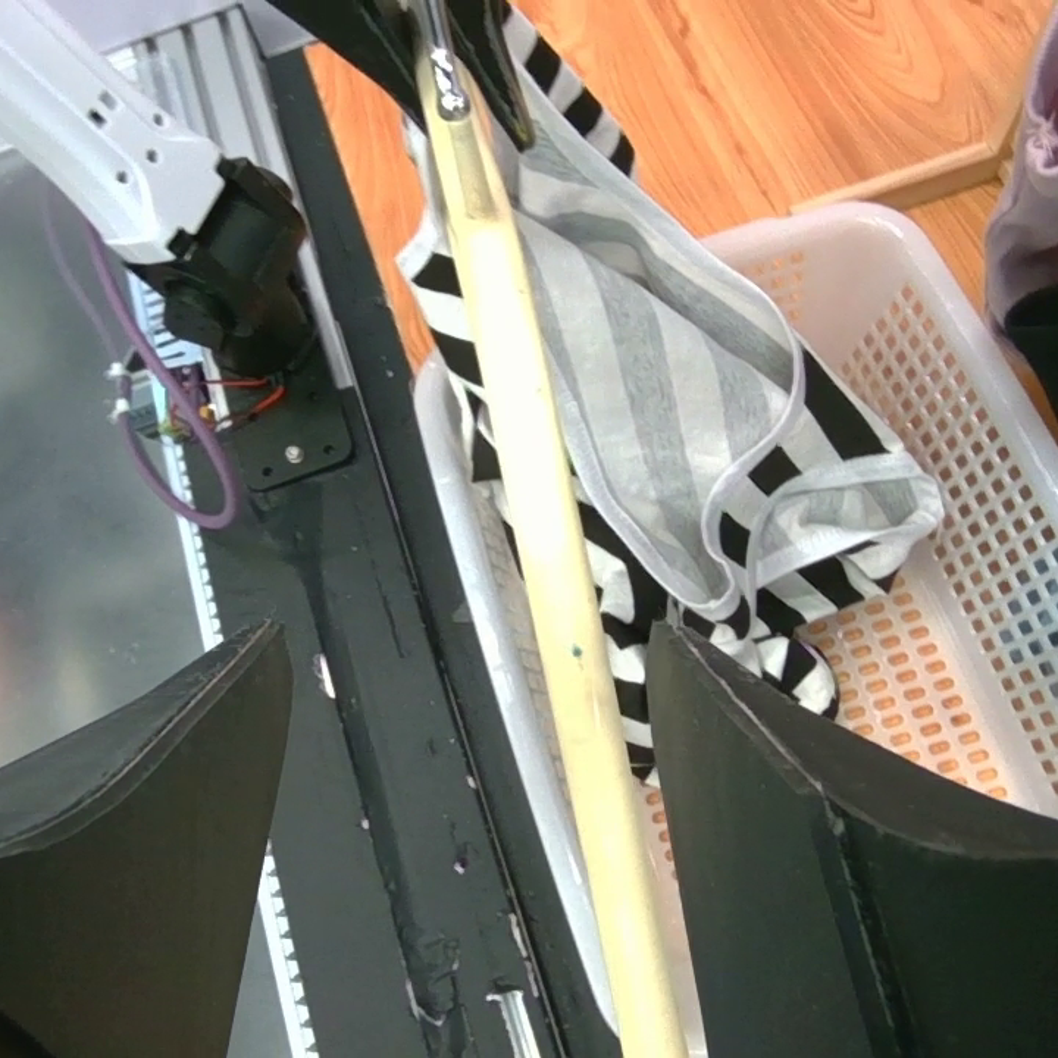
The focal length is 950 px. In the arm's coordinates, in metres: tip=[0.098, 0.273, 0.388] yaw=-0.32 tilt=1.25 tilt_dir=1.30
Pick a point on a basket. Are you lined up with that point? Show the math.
Basket: pixel (1007, 666)
Going straight down, the gripper lands at: (560, 793)
Gap right in the image ≈ 0.218 m
Gap up in the image ≈ 0.064 m
Image right, in the arm's axes = (cos(yaw), sin(yaw)) = (cos(-0.32), sin(-0.32)) = (0.949, -0.315)
Image up, in the arm's axes = (-sin(yaw), cos(yaw)) = (0.315, 0.949)
Move = gap right × image right + gap up × image up = 0.218 × (0.949, -0.315) + 0.064 × (0.315, 0.949) = (0.227, -0.008) m
New position = tip + move = (0.098, 0.273) + (0.227, -0.008) = (0.325, 0.265) m
Length of the move = √(0.227² + (-0.008)²) = 0.227 m
Lined up (within 0.02 m)? 0.227 ≥ 0.02, so no
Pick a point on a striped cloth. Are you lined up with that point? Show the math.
Striped cloth: pixel (758, 497)
Going straight down, the gripper lands at: (560, 793)
Gap right in the image ≈ 0.094 m
Gap up in the image ≈ 0.128 m
Image right, in the arm's axes = (cos(yaw), sin(yaw)) = (cos(-0.32), sin(-0.32)) = (0.949, -0.315)
Image up, in the arm's axes = (-sin(yaw), cos(yaw)) = (0.315, 0.949)
Move = gap right × image right + gap up × image up = 0.094 × (0.949, -0.315) + 0.128 × (0.315, 0.949) = (0.130, 0.092) m
New position = tip + move = (0.098, 0.273) + (0.130, 0.092) = (0.228, 0.365) m
Length of the move = √(0.130² + 0.092²) = 0.159 m
Lined up (within 0.02 m)? 0.159 ≥ 0.02, so no
